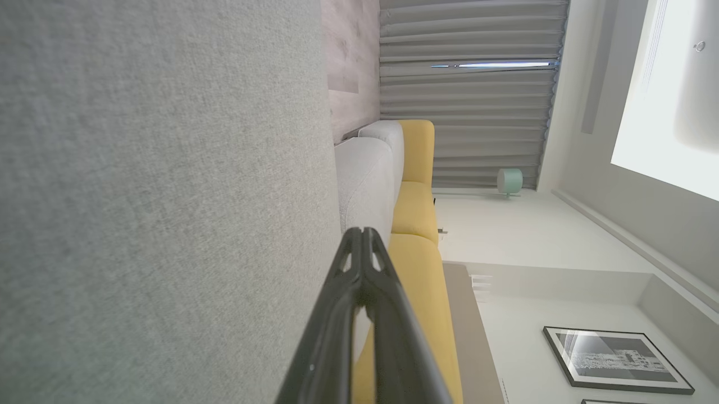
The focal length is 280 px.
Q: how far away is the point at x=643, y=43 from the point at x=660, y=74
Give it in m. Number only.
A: 0.33
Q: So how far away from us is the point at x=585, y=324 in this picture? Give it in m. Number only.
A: 1.73
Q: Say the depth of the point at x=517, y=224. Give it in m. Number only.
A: 2.57
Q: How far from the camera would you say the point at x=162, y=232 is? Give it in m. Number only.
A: 0.12
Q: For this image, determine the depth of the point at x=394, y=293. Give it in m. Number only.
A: 0.07
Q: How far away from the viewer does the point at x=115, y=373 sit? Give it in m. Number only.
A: 0.10
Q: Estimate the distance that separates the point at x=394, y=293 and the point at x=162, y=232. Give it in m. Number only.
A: 0.10
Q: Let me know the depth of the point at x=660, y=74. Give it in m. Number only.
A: 1.98
